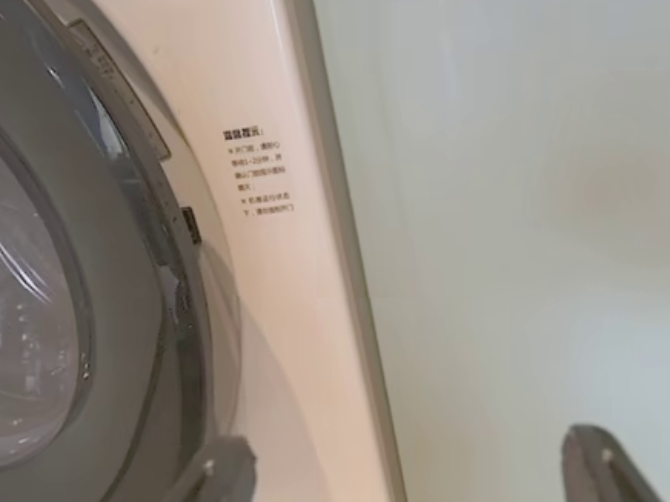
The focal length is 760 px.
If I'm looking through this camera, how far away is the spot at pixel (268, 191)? about 16.1 inches
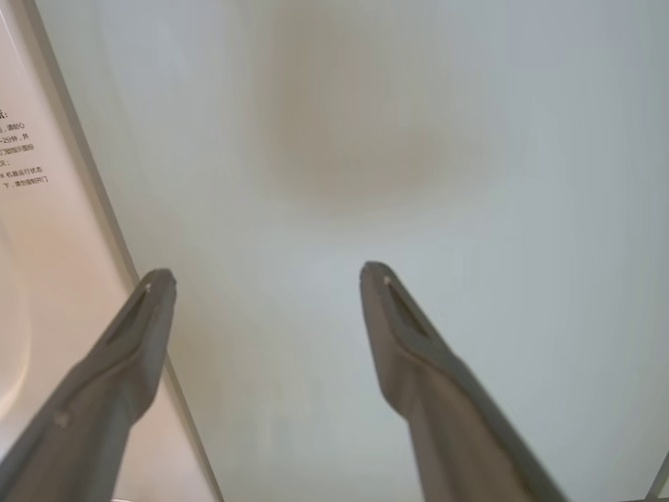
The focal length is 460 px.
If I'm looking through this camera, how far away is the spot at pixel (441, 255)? about 11.8 inches
